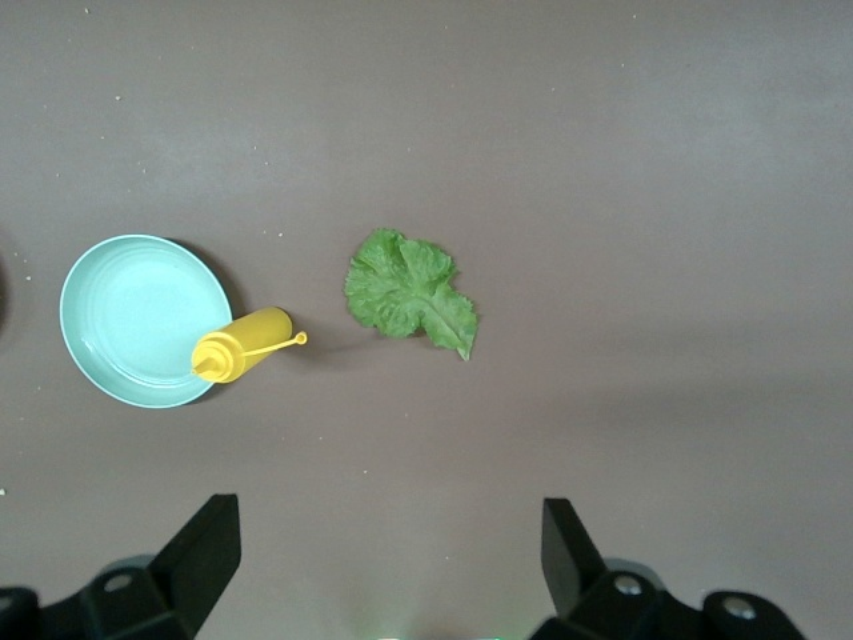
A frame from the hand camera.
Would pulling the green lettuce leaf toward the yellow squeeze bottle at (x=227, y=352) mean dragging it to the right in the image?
no
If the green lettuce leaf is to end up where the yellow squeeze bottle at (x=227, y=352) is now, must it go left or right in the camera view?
left
